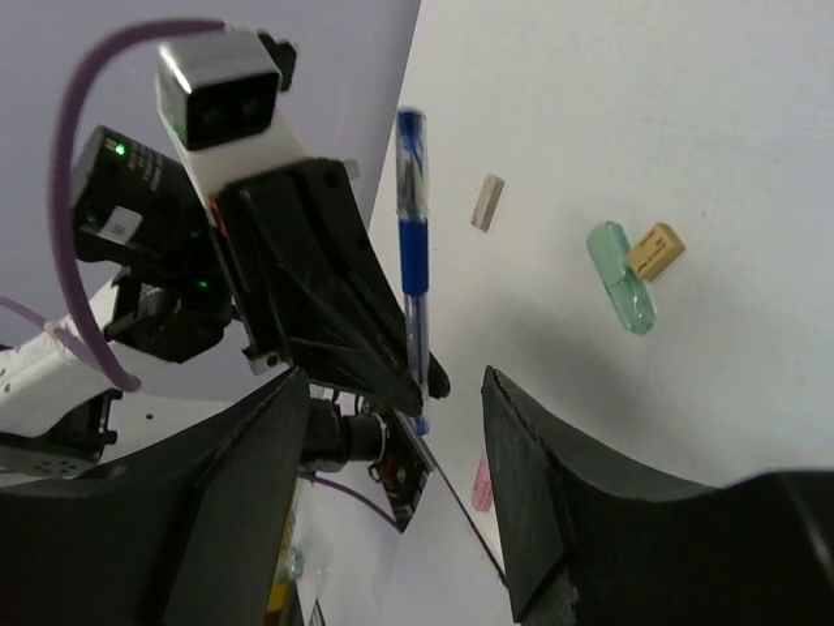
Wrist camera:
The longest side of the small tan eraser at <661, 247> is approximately 3 cm.
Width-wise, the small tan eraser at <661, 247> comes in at 2 cm.
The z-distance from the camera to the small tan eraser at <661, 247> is 32 cm.
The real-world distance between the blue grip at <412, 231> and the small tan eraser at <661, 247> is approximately 22 cm.
